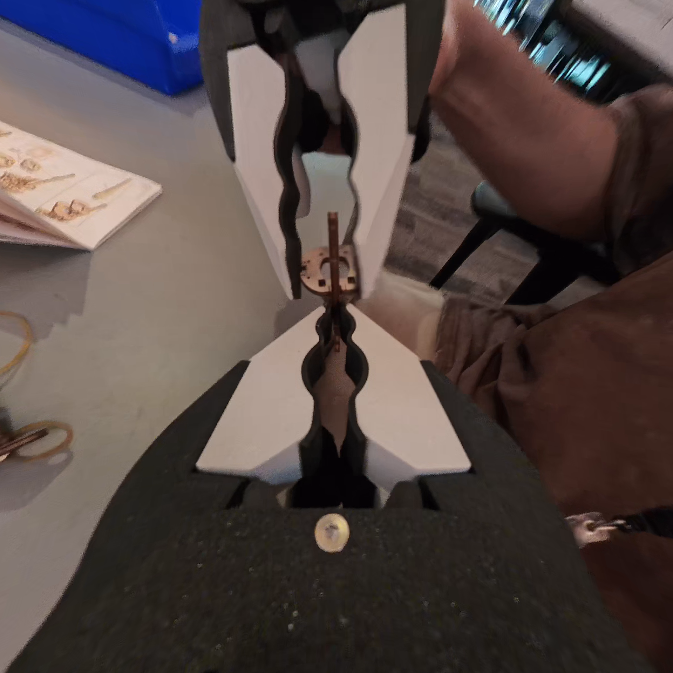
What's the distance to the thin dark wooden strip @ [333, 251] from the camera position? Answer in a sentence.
The thin dark wooden strip @ [333, 251] appears at a camera distance of 126 mm.
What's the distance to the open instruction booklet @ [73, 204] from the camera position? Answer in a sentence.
The open instruction booklet @ [73, 204] appears at a camera distance of 226 mm.
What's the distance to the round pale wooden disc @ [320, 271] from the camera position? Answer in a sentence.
The round pale wooden disc @ [320, 271] appears at a camera distance of 136 mm.
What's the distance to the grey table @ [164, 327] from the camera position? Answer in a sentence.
The grey table @ [164, 327] appears at a camera distance of 199 mm.
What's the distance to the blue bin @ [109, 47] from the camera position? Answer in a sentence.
The blue bin @ [109, 47] appears at a camera distance of 318 mm.
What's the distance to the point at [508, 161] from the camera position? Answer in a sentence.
The point at [508, 161] appears at a camera distance of 246 mm.
